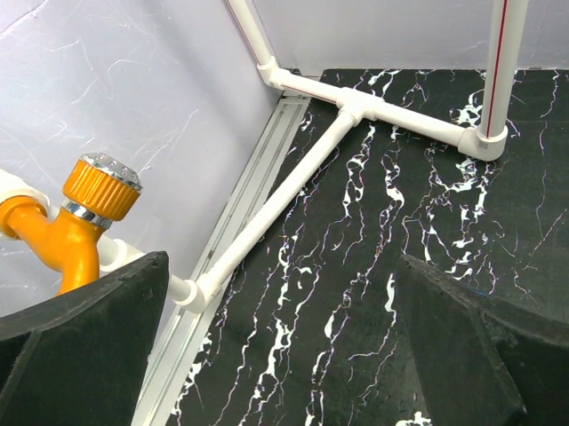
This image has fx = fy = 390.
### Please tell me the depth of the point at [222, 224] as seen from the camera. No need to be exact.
60 cm

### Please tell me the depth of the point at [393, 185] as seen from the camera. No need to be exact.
50 cm

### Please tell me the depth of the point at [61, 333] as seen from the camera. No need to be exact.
8 cm

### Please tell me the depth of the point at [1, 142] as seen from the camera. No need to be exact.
34 cm

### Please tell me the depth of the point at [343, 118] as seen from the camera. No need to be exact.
56 cm

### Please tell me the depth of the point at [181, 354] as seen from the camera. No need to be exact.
48 cm

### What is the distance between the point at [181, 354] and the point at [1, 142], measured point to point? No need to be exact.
30 cm

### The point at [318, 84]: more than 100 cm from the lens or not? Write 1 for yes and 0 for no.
0

